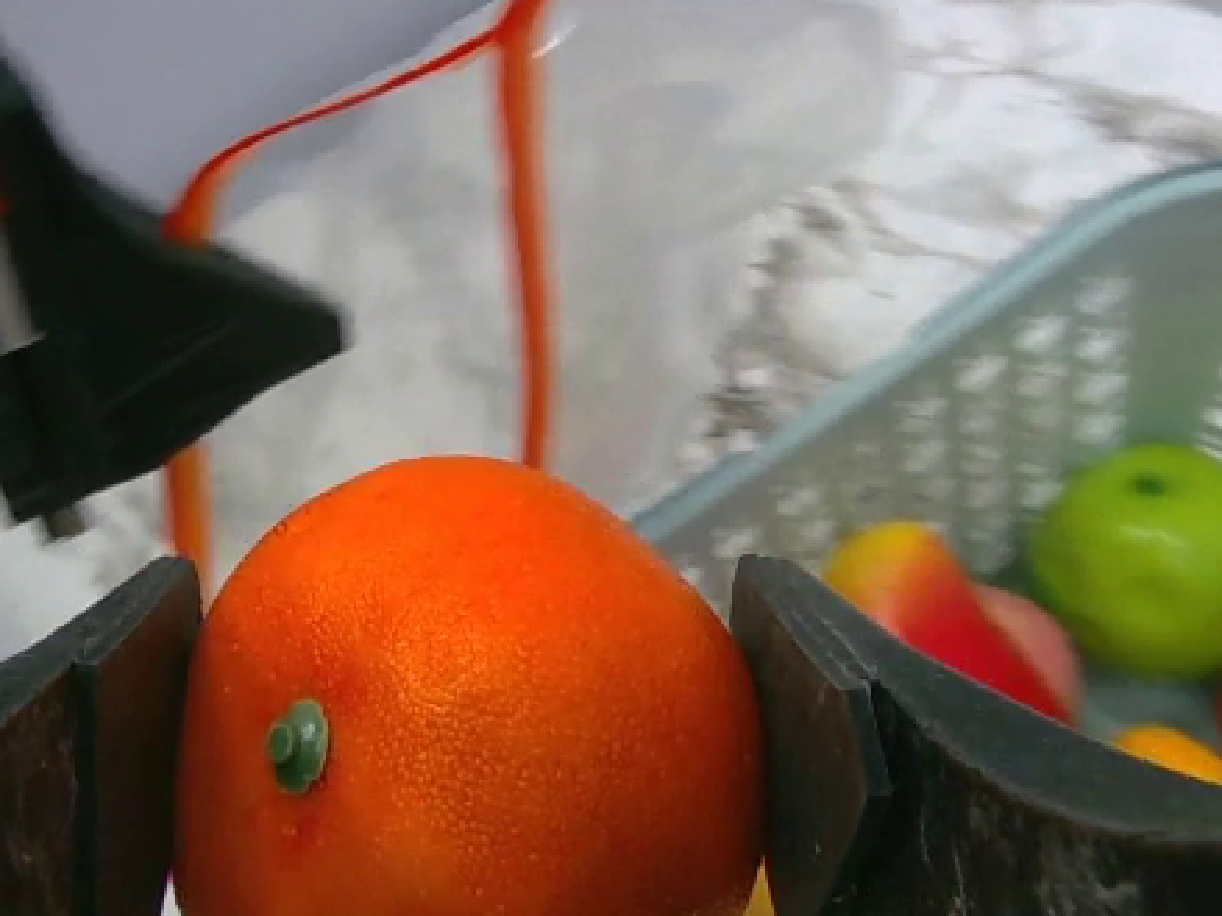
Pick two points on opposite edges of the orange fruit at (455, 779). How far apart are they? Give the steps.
Real size ~ 6.3 cm
Endpoints: (179, 779), (758, 779)
Size in pixels = 758 - 179 = 579 px
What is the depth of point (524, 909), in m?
0.103
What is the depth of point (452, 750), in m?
0.108
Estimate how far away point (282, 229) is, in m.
0.693
